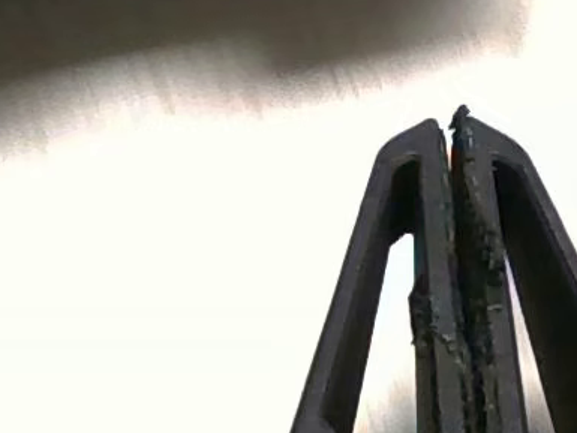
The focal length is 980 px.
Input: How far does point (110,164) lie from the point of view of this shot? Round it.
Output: About 10in.
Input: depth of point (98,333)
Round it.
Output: About 10in.
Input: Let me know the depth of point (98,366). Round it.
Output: About 10in.
